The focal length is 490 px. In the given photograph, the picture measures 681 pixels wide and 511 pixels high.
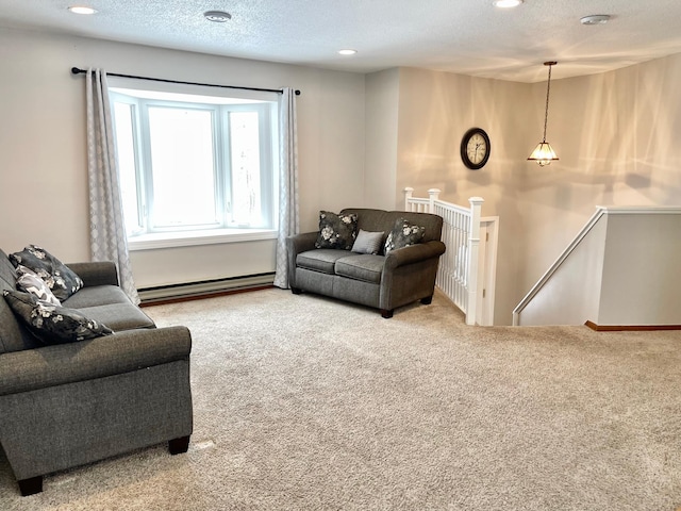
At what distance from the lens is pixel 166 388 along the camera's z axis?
2.21 meters

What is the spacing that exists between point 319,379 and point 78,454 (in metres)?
1.47

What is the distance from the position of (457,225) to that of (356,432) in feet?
8.64

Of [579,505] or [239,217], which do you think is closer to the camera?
[579,505]

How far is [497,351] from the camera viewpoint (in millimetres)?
3629

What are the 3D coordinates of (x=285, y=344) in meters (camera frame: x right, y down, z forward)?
(-0.42, 0.69, 3.79)

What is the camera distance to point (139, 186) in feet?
16.7

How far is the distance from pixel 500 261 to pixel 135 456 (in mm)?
5346

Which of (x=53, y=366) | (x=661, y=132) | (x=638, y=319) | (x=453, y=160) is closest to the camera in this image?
(x=53, y=366)

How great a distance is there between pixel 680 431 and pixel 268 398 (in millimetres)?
2248

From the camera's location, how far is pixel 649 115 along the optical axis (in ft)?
16.6

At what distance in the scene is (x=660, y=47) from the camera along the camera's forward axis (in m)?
4.42

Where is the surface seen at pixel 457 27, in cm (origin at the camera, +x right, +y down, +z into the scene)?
(90, -177, 380)

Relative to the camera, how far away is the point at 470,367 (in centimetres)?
336

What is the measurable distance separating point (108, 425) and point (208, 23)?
3.01 metres

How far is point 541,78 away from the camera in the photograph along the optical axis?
5.98 m

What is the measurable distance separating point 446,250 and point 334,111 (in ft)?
6.98

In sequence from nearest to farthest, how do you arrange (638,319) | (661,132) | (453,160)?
(638,319) → (661,132) → (453,160)

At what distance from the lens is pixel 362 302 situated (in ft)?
15.0

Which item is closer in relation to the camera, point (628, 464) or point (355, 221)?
point (628, 464)

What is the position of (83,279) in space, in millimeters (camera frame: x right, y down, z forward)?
(-1942, 181, 3703)

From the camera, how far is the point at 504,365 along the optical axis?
339 cm
